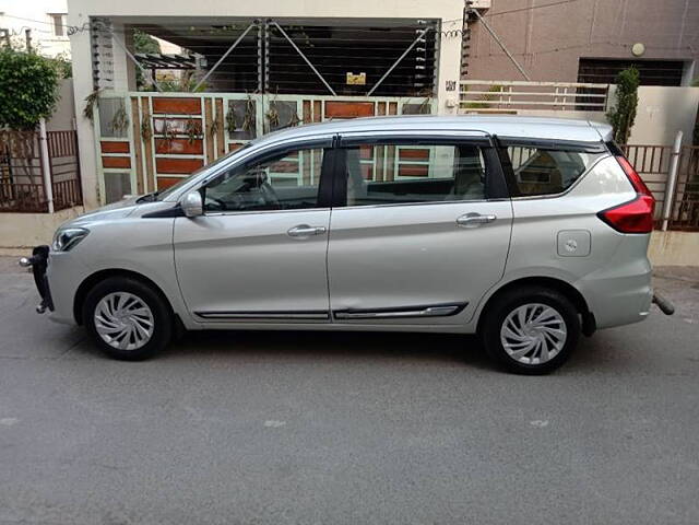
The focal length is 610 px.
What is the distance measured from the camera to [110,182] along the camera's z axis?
9.74 metres

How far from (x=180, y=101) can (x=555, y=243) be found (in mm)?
6909

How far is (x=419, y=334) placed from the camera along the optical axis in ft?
17.8

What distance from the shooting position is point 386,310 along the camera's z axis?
4.54m

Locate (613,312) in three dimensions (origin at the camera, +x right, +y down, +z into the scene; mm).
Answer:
(1910, 360, 4434)

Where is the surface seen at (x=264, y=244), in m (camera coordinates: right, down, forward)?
(-0.62, -0.13, 4.48)

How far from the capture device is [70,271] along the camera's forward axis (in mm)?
4645

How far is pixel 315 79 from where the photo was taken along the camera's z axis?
11.3 metres

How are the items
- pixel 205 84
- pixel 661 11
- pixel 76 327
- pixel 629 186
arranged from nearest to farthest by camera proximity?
1. pixel 629 186
2. pixel 76 327
3. pixel 205 84
4. pixel 661 11

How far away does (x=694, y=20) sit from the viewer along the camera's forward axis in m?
13.1

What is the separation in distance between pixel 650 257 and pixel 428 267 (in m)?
5.06

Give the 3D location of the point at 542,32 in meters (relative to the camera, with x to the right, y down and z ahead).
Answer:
(4.18, -4.98, 13.26)

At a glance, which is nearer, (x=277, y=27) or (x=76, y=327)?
(x=76, y=327)

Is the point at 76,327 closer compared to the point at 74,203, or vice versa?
the point at 76,327

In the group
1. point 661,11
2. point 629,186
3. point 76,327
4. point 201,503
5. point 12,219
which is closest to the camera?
point 201,503

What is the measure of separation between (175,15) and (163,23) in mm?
606

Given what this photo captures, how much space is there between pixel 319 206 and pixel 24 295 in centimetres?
394

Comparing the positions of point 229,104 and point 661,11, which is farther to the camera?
point 661,11

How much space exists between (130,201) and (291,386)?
206 centimetres

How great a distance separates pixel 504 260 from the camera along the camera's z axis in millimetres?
4363

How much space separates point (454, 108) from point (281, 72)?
9.45 ft

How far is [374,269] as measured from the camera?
4.45 meters

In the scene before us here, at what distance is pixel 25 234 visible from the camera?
346 inches
